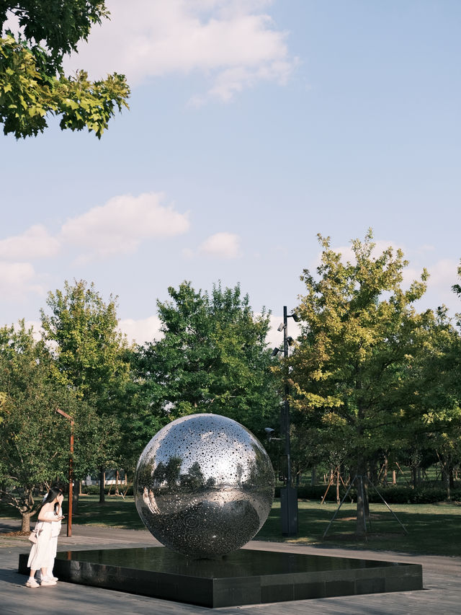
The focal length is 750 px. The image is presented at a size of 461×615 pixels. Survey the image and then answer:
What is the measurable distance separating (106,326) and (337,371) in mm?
23700

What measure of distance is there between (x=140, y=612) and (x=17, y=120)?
7.24 m

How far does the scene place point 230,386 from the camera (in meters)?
39.8

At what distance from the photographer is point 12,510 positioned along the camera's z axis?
5131 cm

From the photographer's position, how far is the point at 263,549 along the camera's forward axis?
2409 centimetres

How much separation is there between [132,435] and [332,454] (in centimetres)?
1905

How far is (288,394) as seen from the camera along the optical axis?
30.8 meters

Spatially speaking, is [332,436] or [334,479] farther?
[334,479]

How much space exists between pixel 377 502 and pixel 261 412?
58.5 ft

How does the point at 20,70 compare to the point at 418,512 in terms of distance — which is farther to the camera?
the point at 418,512

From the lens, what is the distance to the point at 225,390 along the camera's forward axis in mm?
39969

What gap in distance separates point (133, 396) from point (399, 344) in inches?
673

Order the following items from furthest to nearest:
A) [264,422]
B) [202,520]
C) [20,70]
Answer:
[264,422] → [202,520] → [20,70]

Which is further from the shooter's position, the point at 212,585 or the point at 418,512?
the point at 418,512

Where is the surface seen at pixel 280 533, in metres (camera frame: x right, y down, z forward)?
(2.08, 9.35, 31.20)

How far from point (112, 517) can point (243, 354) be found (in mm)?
12091

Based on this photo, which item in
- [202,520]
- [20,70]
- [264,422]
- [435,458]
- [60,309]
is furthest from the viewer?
[435,458]

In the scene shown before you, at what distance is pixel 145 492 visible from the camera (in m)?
13.4

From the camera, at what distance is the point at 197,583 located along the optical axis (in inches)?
465

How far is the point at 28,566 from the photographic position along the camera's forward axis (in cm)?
1422

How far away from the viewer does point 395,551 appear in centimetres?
2423

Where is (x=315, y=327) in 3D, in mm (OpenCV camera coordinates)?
(3335, 795, 29641)

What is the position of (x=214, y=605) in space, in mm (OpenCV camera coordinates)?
(-247, 4546, 11469)
